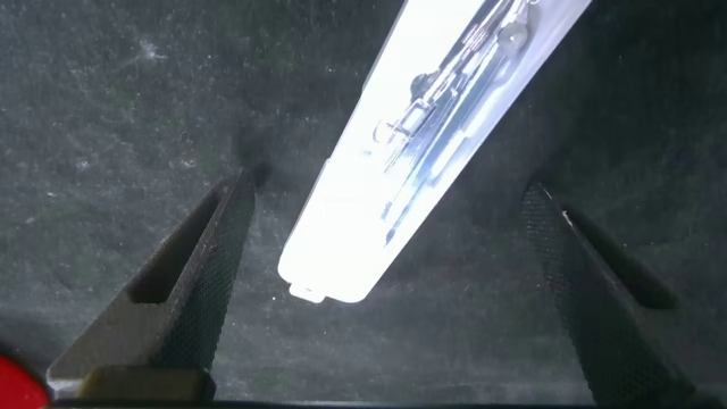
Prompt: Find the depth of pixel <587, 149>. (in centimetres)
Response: Depth: 11.2 centimetres.

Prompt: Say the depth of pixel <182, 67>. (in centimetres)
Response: Maybe 10.5 centimetres.

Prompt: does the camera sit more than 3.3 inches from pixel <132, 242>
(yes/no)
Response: yes

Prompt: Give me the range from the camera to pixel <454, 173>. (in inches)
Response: Around 4.4 inches.

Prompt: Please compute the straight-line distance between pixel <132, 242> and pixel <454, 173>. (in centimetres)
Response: My estimate is 13.0 centimetres.

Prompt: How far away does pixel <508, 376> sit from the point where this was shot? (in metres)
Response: Roughly 0.193 metres from the viewpoint.

